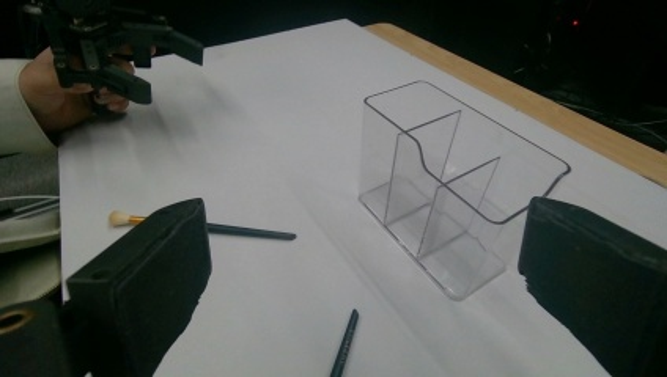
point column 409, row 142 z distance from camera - 21.8 cm.
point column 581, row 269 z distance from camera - 7.1 cm.
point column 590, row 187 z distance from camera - 33.0 cm.
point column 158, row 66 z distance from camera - 51.6 cm.
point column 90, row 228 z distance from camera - 29.3 cm.
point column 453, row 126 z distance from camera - 25.3 cm.
